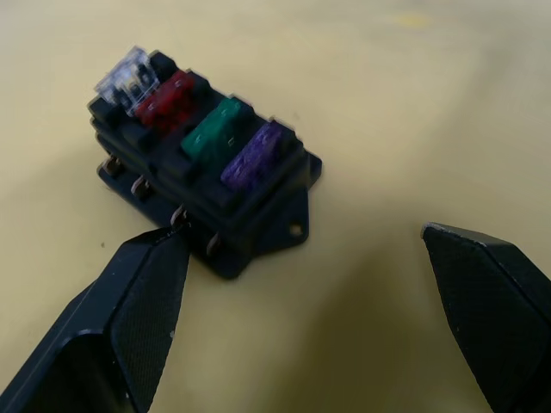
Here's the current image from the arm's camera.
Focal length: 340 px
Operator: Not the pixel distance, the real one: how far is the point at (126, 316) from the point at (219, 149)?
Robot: 5.3 cm or so.
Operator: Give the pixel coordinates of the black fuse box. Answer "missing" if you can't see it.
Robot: (202, 171)
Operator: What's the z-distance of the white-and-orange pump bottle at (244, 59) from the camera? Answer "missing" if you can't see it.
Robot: missing
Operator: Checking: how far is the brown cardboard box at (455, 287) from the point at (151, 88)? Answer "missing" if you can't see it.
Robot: missing
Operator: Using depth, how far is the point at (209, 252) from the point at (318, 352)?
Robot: That's roughly 4.2 cm.
